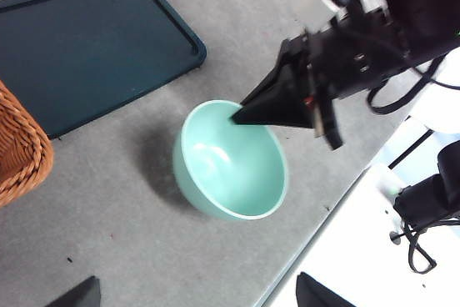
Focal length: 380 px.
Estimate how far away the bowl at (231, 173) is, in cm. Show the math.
True span ~ 11.9 cm
Edges: (172, 160), (285, 160)
Span in the image = 285 - 172 = 113 px
Distance from the camera = focal length * true span / span in the image = 380 * 11.9 / 113 = 40.0 cm
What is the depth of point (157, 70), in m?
0.461
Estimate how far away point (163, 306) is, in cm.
34.9
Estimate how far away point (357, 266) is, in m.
0.465
